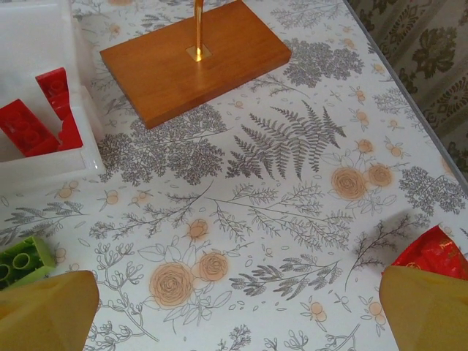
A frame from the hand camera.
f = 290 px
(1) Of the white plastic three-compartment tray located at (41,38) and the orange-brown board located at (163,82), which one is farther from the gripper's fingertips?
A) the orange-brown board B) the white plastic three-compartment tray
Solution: B)
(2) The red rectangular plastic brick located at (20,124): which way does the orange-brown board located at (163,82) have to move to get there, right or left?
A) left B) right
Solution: A)
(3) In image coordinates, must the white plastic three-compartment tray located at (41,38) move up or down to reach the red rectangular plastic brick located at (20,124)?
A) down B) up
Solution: A)
